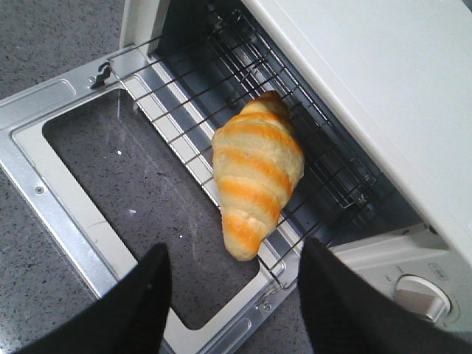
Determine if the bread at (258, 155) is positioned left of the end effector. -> no
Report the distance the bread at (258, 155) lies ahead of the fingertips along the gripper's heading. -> roughly 171 mm
